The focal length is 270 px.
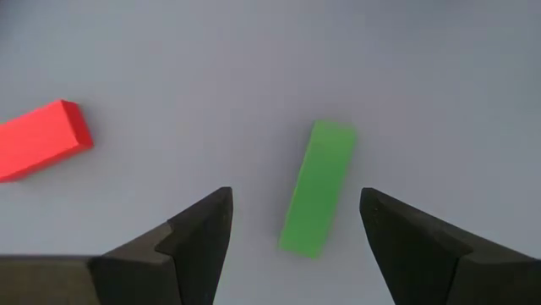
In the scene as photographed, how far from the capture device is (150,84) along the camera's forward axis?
0.168 m

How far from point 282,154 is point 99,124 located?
0.379 feet

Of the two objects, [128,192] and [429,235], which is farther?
[128,192]

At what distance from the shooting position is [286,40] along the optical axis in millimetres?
166

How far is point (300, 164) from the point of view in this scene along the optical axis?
16.6 cm

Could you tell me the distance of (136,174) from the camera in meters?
0.168

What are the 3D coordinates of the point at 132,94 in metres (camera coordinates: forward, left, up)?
(0.168, 0.087, 0.038)

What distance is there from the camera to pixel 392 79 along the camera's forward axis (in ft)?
0.538

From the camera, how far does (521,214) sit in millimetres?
162

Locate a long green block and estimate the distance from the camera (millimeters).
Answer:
[319, 186], 151 millimeters

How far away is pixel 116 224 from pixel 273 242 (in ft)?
0.322

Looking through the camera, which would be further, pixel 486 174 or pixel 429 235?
pixel 486 174

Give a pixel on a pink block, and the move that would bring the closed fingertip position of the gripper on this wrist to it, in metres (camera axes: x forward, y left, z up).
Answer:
(42, 140), offset (0.046, 0.142, 0.028)

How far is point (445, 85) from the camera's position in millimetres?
163

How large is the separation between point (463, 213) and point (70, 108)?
0.242 meters

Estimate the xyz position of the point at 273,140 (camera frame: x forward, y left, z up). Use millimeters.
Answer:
(166, 0, 9)

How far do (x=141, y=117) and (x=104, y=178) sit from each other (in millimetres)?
44

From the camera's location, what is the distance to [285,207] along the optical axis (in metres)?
0.166
